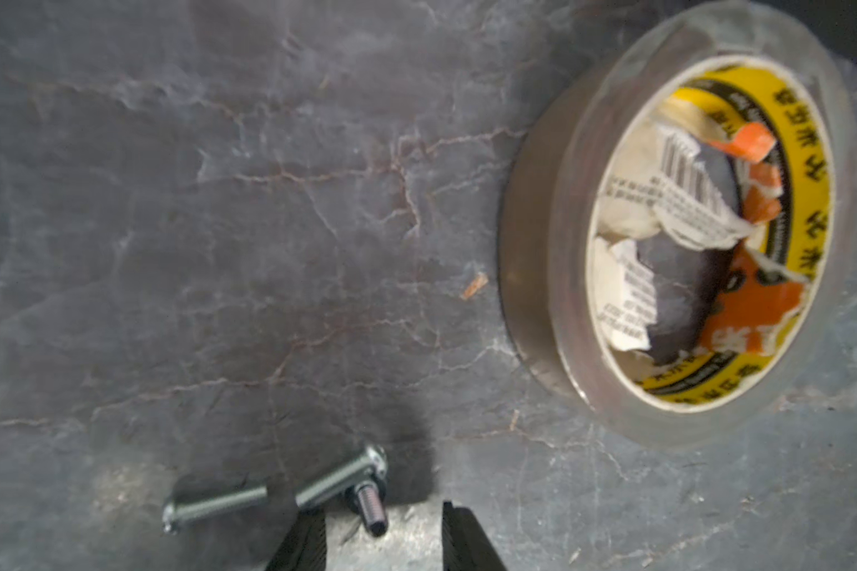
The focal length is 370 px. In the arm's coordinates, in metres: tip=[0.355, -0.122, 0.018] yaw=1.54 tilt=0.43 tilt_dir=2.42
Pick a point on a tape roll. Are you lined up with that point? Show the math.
Tape roll: pixel (730, 56)
Where the gripper would land: (375, 527)
Gap right in the picture ≈ 0.078 m
Gap up in the picture ≈ 0.106 m
Picture right, in the arm's axes = (cos(yaw), sin(yaw)) = (cos(1.54), sin(1.54)) = (0.031, 1.000)
Picture up, in the arm's axes = (-sin(yaw), cos(yaw)) = (-1.000, 0.031)
Move = gap right · picture right + gap up · picture up = 0.078 · (0.031, 1.000) + 0.106 · (-1.000, 0.031) = (-0.104, 0.081) m
New position = tip + move = (0.355, -0.122) + (-0.104, 0.081) = (0.251, -0.041) m
Distance to move = √((-0.104)² + 0.081²) = 0.132 m
Lined up (within 0.02 m)? 0.132 ≥ 0.02, so no
